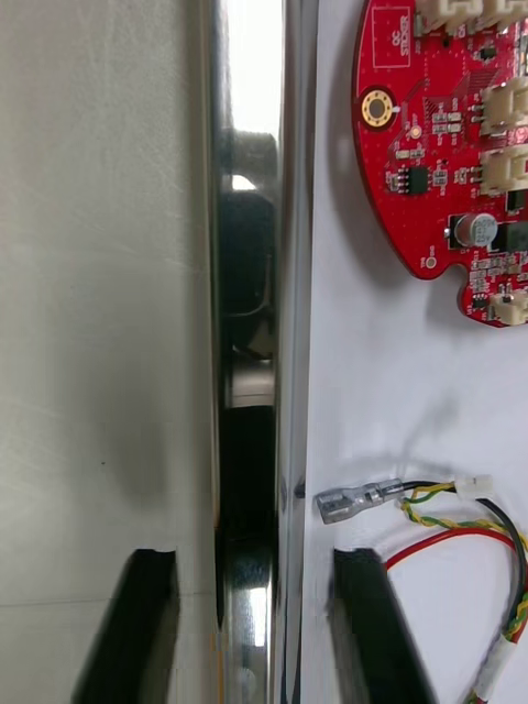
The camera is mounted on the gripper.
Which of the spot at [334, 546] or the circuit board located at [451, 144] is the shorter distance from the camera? The circuit board located at [451, 144]
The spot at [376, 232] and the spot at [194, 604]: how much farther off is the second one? 26 millimeters
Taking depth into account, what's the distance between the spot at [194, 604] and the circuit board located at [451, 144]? 137 millimeters
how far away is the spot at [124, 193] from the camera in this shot 95 millimeters
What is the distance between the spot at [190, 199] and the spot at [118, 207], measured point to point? 16 millimeters
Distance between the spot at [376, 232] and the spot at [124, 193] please 58 millimeters
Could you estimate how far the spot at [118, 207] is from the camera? 96 millimeters
